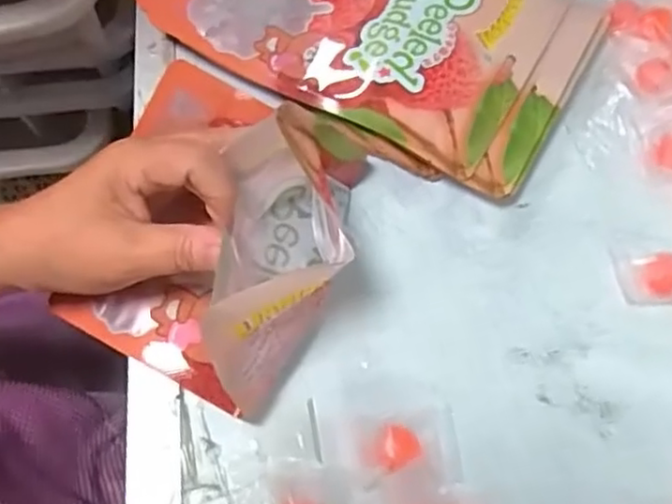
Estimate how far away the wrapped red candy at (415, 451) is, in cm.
29.9
